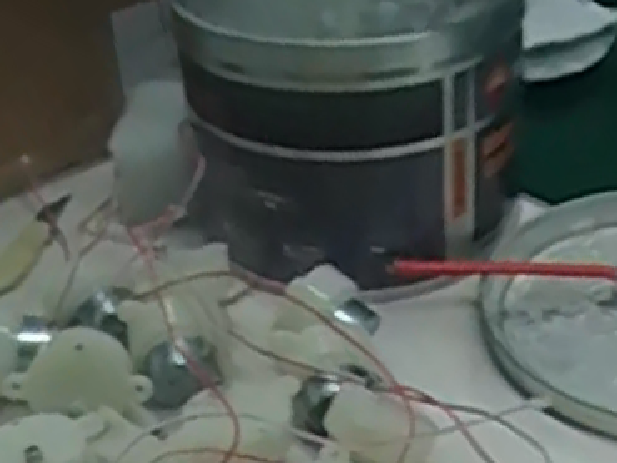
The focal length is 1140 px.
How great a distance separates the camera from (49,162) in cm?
51.5

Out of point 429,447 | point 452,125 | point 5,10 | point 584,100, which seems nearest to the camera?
point 429,447

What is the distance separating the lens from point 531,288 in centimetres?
41.7

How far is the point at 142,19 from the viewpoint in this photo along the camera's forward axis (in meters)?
0.502

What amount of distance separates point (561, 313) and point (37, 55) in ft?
0.819

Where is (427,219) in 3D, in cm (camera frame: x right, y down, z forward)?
(4.5, -0.5, 42.3)

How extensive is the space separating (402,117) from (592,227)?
0.286 ft

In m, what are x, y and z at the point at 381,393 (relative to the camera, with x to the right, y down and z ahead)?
(0.021, 0.048, 0.335)

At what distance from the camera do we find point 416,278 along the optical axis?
1.342ft

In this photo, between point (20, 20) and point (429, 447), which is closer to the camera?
point (429, 447)

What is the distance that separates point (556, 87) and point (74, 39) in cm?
22.7

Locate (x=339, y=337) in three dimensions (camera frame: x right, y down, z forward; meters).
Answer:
(0.009, 0.032, 0.346)

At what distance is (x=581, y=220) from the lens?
0.445 meters

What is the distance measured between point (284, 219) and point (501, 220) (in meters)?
0.089

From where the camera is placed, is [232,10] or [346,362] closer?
[346,362]

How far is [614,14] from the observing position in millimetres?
551

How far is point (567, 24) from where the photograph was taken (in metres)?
0.535

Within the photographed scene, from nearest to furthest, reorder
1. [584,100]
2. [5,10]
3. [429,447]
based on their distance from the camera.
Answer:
[429,447] < [5,10] < [584,100]

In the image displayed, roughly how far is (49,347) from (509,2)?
19.5 centimetres

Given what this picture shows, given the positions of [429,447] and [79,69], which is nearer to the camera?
[429,447]

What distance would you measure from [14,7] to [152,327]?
0.178m

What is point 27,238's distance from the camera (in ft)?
1.555

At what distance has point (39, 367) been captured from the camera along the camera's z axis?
0.363 m
